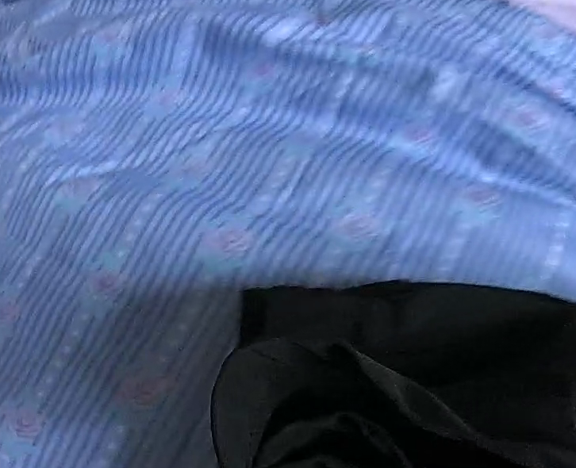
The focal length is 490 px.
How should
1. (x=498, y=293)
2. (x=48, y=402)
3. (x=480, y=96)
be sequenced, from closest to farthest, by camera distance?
(x=498, y=293), (x=48, y=402), (x=480, y=96)

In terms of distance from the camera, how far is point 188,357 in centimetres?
22.9

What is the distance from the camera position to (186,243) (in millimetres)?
259

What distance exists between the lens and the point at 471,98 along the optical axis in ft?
0.876

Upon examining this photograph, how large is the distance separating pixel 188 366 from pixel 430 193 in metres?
0.159

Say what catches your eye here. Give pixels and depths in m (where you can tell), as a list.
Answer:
- black pants (481, 387)
- blue bedsheet (261, 132): 0.295 m

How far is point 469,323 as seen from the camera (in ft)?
0.617

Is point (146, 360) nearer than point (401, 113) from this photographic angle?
Yes

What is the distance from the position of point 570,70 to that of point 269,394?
0.326 metres

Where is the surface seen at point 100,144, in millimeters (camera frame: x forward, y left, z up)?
(299, 118, 63)

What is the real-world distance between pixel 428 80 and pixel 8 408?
0.982 ft

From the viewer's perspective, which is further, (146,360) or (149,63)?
(149,63)

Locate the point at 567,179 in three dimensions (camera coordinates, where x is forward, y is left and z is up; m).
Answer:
(0.260, -0.165, 0.042)

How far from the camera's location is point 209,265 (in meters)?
0.251

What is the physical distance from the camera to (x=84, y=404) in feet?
0.722

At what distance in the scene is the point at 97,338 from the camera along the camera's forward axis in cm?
23.7

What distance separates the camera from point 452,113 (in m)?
0.272

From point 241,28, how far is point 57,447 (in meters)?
0.262
